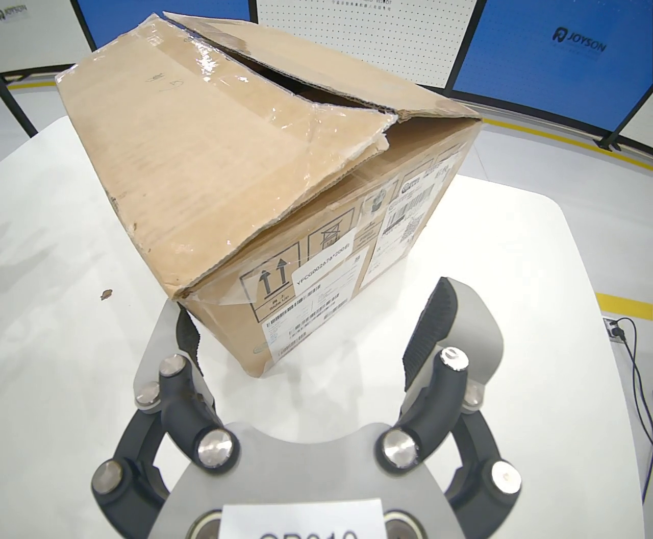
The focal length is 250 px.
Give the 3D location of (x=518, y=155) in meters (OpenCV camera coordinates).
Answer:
(1.401, -0.835, 1.515)

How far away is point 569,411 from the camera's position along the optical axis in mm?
222

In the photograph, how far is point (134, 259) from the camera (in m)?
0.30

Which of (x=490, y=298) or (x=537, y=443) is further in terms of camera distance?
(x=490, y=298)

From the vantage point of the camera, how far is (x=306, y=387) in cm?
23.2

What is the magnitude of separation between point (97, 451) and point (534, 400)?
0.40 metres

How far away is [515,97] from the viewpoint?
1.68 metres

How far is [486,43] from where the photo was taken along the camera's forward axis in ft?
4.82

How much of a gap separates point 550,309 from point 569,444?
143 mm

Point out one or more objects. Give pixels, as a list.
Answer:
- box (214, 168)

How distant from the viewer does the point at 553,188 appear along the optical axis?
1.36 metres

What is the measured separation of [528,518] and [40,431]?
0.42 meters

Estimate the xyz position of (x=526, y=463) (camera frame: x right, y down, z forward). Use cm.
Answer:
(19.0, 15.9, 20.1)

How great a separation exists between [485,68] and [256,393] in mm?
2530

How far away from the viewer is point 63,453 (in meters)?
0.20

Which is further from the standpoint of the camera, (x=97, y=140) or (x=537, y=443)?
(x=537, y=443)

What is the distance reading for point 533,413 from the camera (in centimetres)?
22.1
